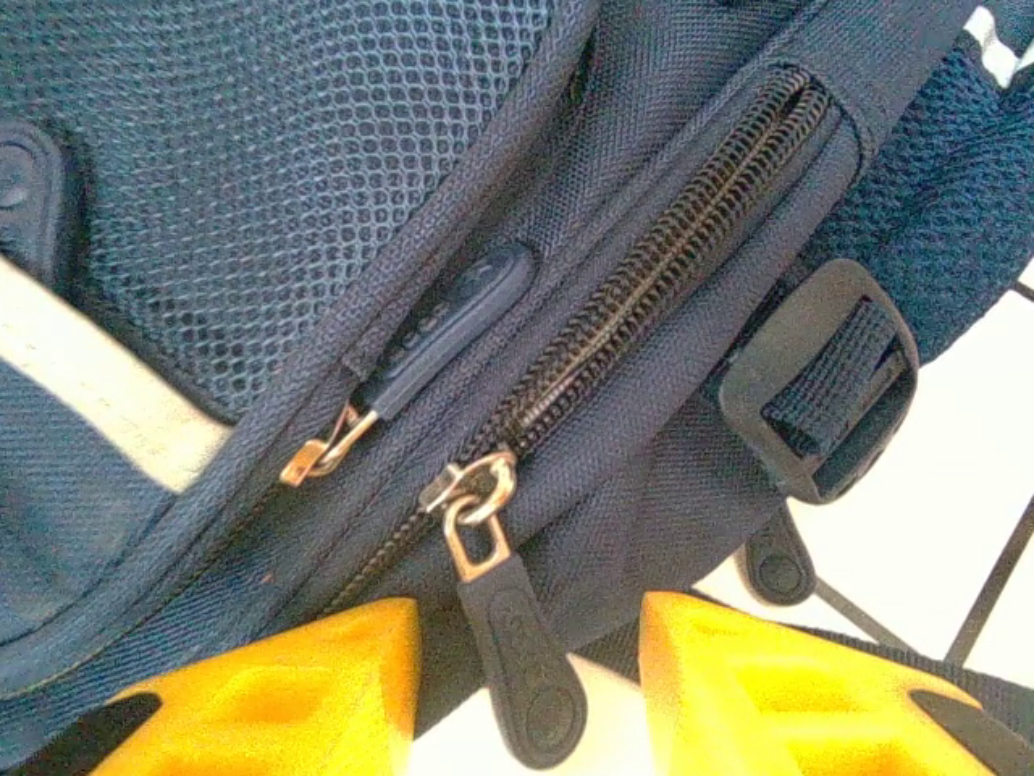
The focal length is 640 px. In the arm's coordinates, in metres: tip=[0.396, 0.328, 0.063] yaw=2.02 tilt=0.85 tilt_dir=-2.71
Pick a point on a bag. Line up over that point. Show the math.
Bag: pixel (522, 238)
Spot straight below the gripper: (530, 630)
Offset right in the picture ~ 0.000 m
Offset up in the picture ~ 0.046 m
Picture right, in the arm's axes = (cos(yaw), sin(yaw)) = (cos(2.02), sin(2.02)) = (-0.434, 0.901)
Picture up, in the arm's axes = (-sin(yaw), cos(yaw)) = (-0.901, -0.434)
Move = offset right * picture right + offset up * picture up = 0.000 * (-0.434, 0.901) + 0.046 * (-0.901, -0.434) = (-0.041, -0.020) m
Target = tip + move = (0.396, 0.328) + (-0.041, -0.020) = (0.355, 0.308) m
Length of the move = sqrt((-0.041)**2 + (-0.020)**2) = 0.046 m
Lined up to begin with (within 0.02 m)? 0.046 >= 0.02, so no
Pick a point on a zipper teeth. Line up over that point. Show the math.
Zipper teeth: pixel (676, 254)
Spot straight below the gripper: (530, 630)
Offset right in the picture ~ 0.019 m
Offset up in the picture ~ 0.044 m
Picture right, in the arm's axes = (cos(yaw), sin(yaw)) = (cos(2.02), sin(2.02)) = (-0.434, 0.901)
Picture up, in the arm's axes = (-sin(yaw), cos(yaw)) = (-0.901, -0.434)
Move = offset right * picture right + offset up * picture up = 0.019 * (-0.434, 0.901) + 0.044 * (-0.901, -0.434) = (-0.048, -0.002) m
Target = tip + move = (0.396, 0.328) + (-0.048, -0.002) = (0.348, 0.326) m
Length of the move = sqrt((-0.048)**2 + (-0.002)**2) = 0.048 m
Lined up to begin with (within 0.02 m)? 0.048 >= 0.02, so no
